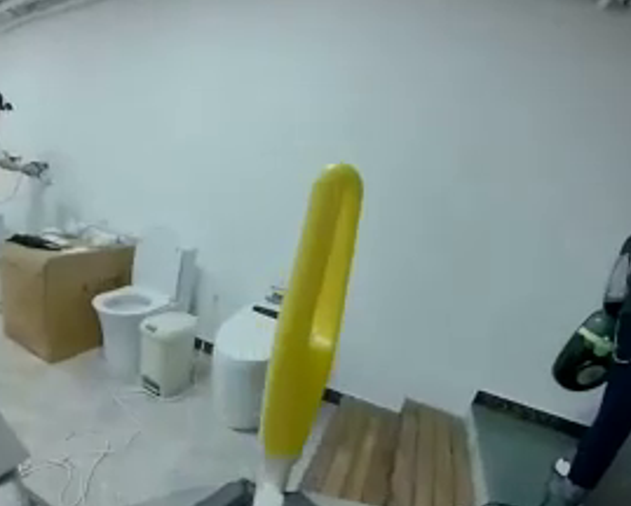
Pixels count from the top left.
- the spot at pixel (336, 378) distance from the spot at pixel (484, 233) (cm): 110
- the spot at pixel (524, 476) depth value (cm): 119
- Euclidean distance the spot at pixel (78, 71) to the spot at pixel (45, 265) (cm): 173
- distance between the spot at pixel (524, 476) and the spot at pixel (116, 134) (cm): 302
